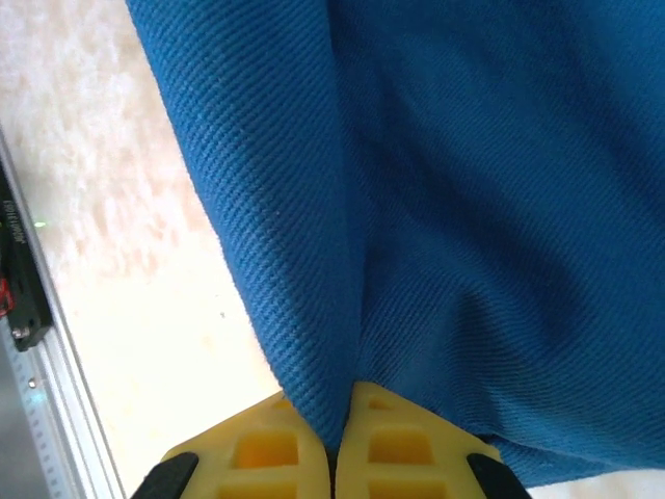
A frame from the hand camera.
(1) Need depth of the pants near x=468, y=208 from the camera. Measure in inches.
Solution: Around 4.7 inches
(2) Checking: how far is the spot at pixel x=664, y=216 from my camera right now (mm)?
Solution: Around 101 millimetres
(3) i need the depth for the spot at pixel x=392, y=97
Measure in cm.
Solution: Around 13.0 centimetres
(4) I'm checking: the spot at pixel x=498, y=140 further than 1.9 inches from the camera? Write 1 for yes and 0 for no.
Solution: 1
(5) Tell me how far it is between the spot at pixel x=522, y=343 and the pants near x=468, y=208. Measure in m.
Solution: Around 0.041 metres
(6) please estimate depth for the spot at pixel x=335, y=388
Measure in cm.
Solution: Around 7.0 centimetres
